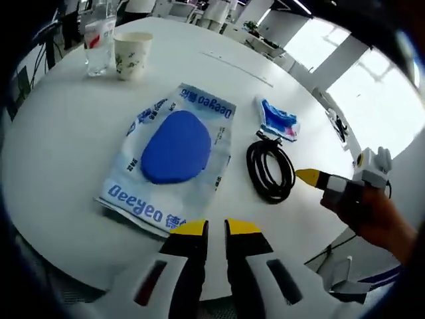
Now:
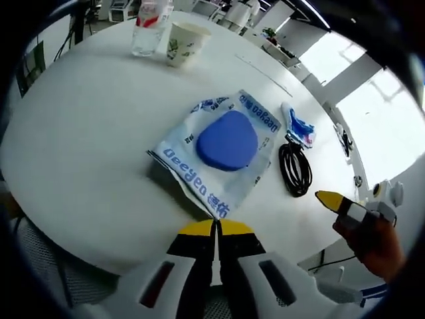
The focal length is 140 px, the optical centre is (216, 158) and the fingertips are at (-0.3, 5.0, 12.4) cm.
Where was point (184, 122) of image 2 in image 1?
[122, 150]
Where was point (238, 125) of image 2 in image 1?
[183, 127]
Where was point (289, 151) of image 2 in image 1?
[262, 149]
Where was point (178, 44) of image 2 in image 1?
[121, 57]
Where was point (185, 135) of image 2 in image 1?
[126, 163]
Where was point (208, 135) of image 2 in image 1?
[151, 152]
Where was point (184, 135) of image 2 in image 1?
[126, 164]
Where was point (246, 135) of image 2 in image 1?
[194, 135]
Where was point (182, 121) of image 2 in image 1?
[120, 149]
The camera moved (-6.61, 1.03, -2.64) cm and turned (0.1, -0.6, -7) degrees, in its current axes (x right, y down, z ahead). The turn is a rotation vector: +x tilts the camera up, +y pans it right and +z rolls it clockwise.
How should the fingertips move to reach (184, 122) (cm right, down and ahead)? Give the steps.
In image 1: (122, 150)
Lens distortion: too large to triangulate
Depth by eye: about 16.1 cm
Right of the camera: about -3.8 cm
Down from the camera: about -4.3 cm
From the fingertips = (right, down, depth) - fingertips = (-3.8, -4.3, 16.1) - (-0.3, 5.0, 12.4) = (-3.5, -9.3, 3.7) cm
Between the fingers? no
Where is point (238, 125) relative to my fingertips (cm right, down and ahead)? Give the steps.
In image 1: (183, 127)
Lens distortion: small
With the camera's turn undone = (183, 127) rotated by (-0.1, 0.6, 7) degrees = (189, 124)
Shift in x = 189 - 238 = -49 px
Pixels from centre = 189 - 216 = -27 px
Depth = (focal length * move right - pixels from centre * move ahead) / shift = (140 * (-6.61) - (-27) * (-2.64)) / (-49) = (-925.4 - 71.28) / (-49) = -996.68 / (-49) = 20.3 cm
Right of the camera = (x - centre x) * depth / focal length = (238 - 216) * 20.3 / 140 = 3.2 cm
Down from the camera = (y - centre y) * depth / focal length = (125 - 158) * 20.3 / 140 = -4.8 cm
From the fingertips = (right, down, depth) - fingertips = (3.2, -4.8, 20.3) - (-0.3, 5.0, 12.4) = (3.5, -9.8, 7.9) cm
Between the fingers? no
